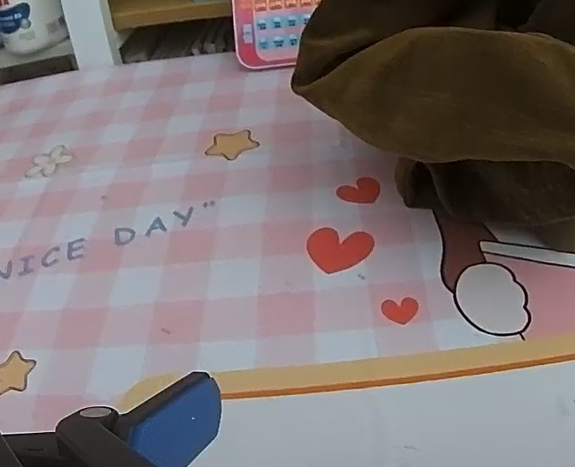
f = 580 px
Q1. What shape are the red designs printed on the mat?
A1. Heart shapes

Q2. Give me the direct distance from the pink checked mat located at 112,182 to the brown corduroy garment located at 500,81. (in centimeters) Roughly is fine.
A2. 25 cm

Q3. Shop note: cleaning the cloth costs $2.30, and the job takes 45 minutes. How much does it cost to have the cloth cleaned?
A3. Cleaning the cloth costs $2.30.

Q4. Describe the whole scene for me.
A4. A pink and white checked mat with printed hearts, stars and lettering covers most of the surface, and a piece of brown fabric lies on it at the upper right. Behind it are a pink-edged item with rows of blue shapes, a wooden shelf and part of a white container. A black and blue gripper finger reaches in at the bottom left.

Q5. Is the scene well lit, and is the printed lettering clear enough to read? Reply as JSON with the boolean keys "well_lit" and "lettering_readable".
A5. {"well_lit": true, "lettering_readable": true}

